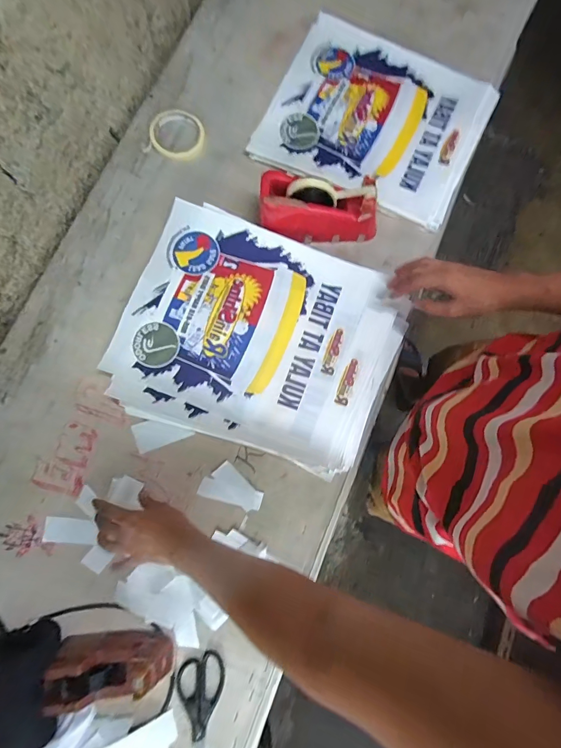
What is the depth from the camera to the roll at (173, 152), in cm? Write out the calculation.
Opposite edges: (148, 135), (205, 135)
Real span across the line of sight ≈ 10.6 cm
Span in the image = 205 - 148 = 57 px
Focal length ≈ 380 px
Depth = focal length × real span / span in the image = 380 × 10.6 / 57 = 70.7 cm
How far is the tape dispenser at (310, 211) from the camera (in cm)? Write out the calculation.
Opposite edges: (258, 202), (377, 213)
Real span across the line of sight ≈ 19.8 cm
Span in the image = √((377 - 258)² + (213 - 202)²) = 120 px
Depth = focal length × real span / span in the image = 380 × 19.8 / 120 = 62.7 cm
